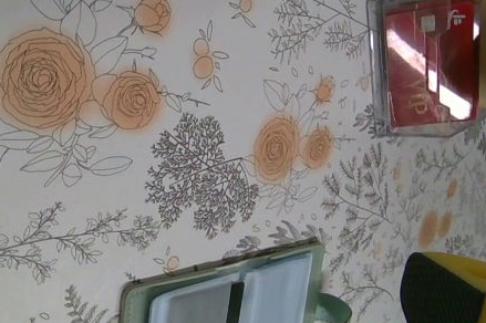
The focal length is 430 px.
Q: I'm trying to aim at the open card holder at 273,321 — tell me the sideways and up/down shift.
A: Right by 6 cm / down by 16 cm
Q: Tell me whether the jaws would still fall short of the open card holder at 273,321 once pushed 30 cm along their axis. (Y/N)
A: N
